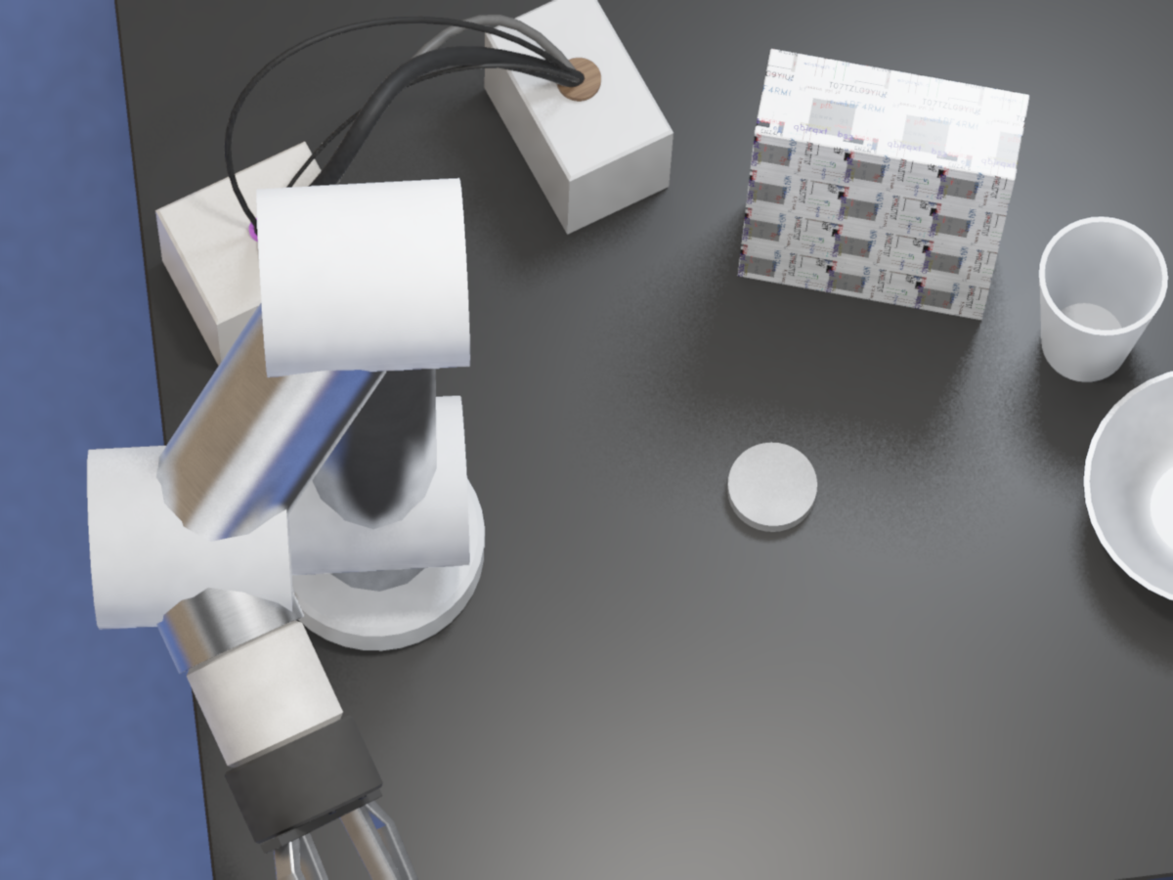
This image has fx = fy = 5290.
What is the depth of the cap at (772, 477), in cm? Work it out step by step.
Real size ~ 5.8 cm
Edges: (772, 443), (772, 531)
Size in the image = 531 - 443 = 88 px
Distance from the camera = focal length * real size / size in the image = 5290 * 5.8 / 88 = 348.7 cm
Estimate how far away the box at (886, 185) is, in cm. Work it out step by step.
Real size ~ 15.8 cm
Edges: (752, 161), (1007, 208)
Size in the image = sqrt((1007 - 752)**2 + (208 - 161)**2) = 259 px
Distance from the camera = focal length * real size / size in the image = 5290 * 15.8 / 259 = 322.7 cm
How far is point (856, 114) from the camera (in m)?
3.205
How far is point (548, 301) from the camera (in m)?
3.396
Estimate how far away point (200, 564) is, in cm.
300.1
